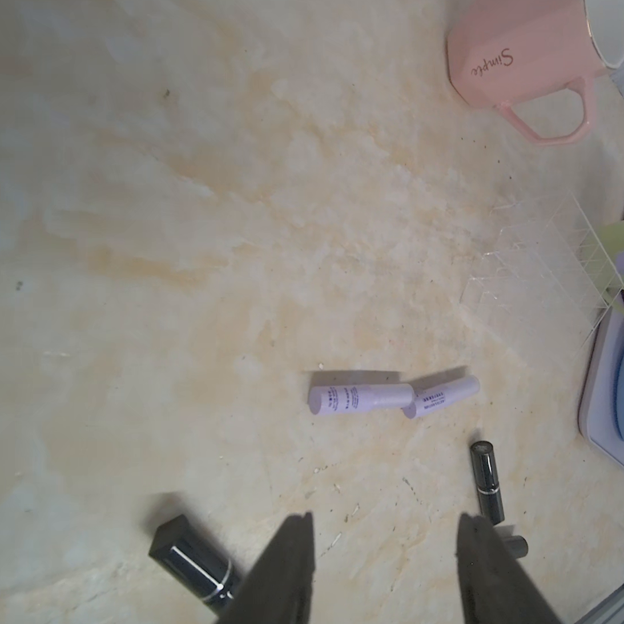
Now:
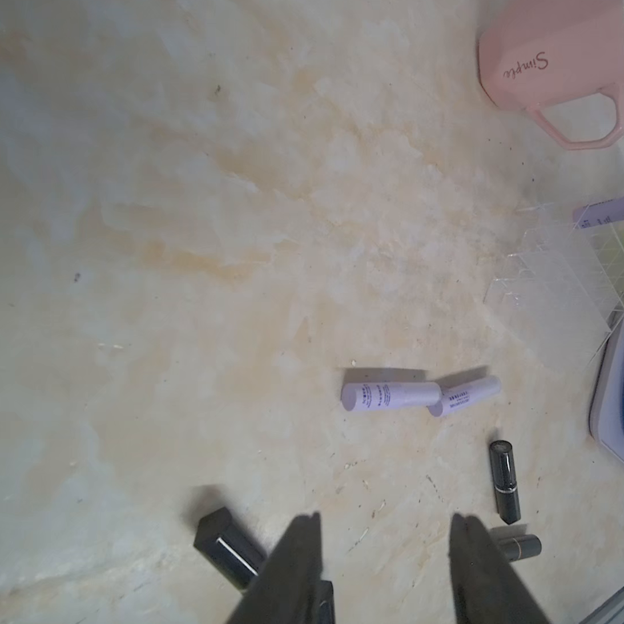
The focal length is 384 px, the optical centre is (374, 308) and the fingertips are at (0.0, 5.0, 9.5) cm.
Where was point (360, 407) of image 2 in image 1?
[326, 410]
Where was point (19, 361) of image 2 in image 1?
out of view
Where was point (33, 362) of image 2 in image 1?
out of view
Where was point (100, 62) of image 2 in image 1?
[39, 69]
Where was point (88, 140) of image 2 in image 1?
[27, 147]
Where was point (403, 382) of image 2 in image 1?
[374, 385]
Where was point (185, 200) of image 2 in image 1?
[134, 206]
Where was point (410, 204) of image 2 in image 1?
[378, 204]
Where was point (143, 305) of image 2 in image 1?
[91, 312]
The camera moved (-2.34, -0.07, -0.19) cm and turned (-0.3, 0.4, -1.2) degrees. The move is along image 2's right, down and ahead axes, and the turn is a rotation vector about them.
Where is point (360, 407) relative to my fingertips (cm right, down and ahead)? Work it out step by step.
Match in image 1: (326, 410)
Lens distortion: small
With the camera's turn undone = (326, 410) rotated by (0.3, -0.4, 1.2) degrees = (321, 407)
Shift in x = 321 - 360 = -39 px
Pixels from centre = 321 - 374 = -53 px
Depth = (focal length × move right - pixels from centre × move ahead) / shift = (384 × (-2.34) - (-53) × (-0.19)) / (-39) = (-898.56 - 10.07) / (-39) = -908.63 / (-39) = 23.3 cm
Right of the camera ≈ -0.9 cm
Down from the camera ≈ 5.6 cm
Offset = (right, down, depth) - fingertips = (-0.9, 5.6, 23.3) - (0.0, 5.0, 9.5) = (-0.9, 0.6, 13.8) cm
Between the fingers? no
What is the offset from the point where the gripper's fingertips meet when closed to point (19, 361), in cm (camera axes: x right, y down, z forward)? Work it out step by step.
Match in image 1: out of view, so can't triangulate
Depth by eye ≈ 14.5 cm
Right of the camera = (x - centre x) × depth / focal length = (19 - 374) × 14.5 / 384 = -13.4 cm
Down from the camera = (y - centre y) × depth / focal length = (361 - 308) × 14.5 / 384 = 2.0 cm
Offset = (right, down, depth) - fingertips = (-13.4, 2.0, 14.5) - (0.0, 5.0, 9.5) = (-13.4, -3.0, 5.0) cm
Between the fingers? no
